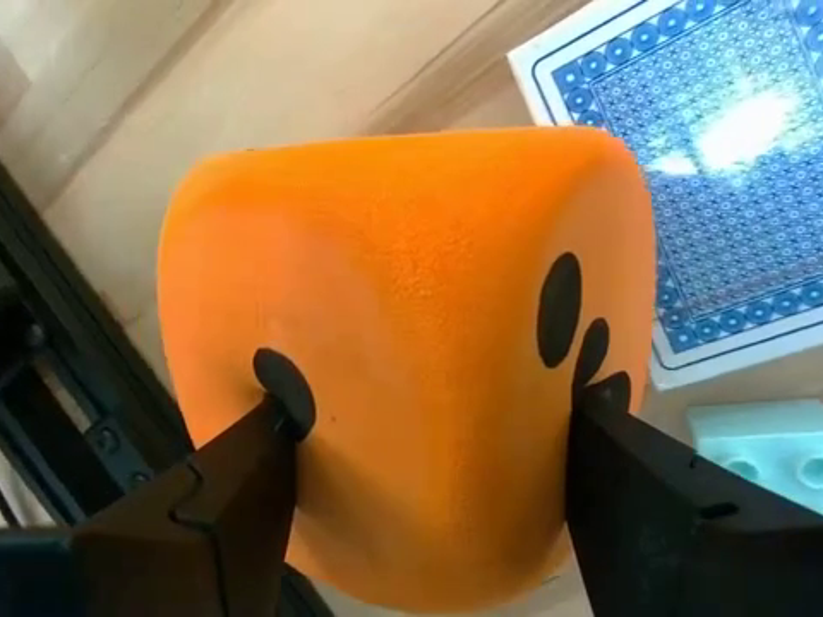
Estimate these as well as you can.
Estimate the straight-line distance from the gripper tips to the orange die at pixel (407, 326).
~40 millimeters
